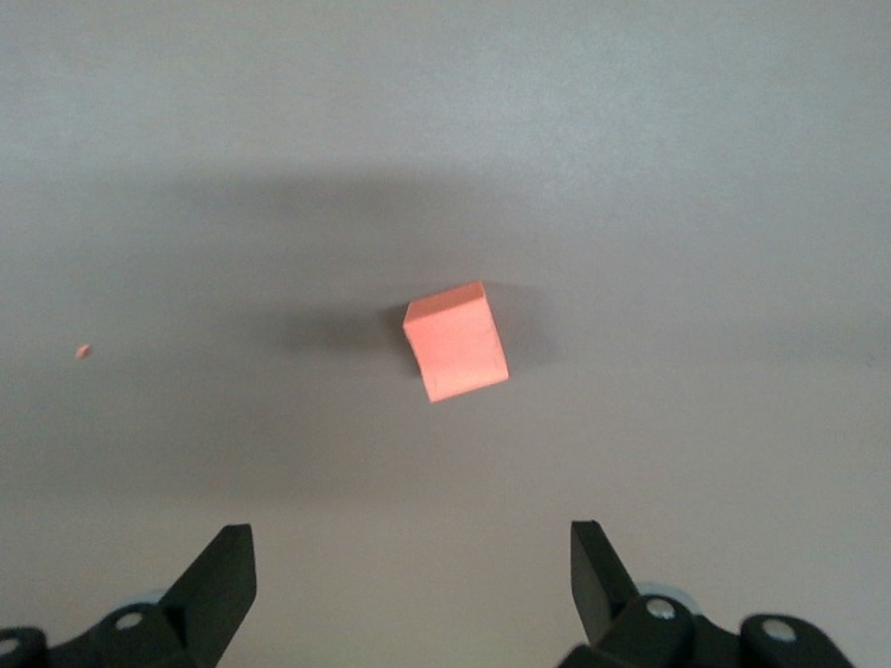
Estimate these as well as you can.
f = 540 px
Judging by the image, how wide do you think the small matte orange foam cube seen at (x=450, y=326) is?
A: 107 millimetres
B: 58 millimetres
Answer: B
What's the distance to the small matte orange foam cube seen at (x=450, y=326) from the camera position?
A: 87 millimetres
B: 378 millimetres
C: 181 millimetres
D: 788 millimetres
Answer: B
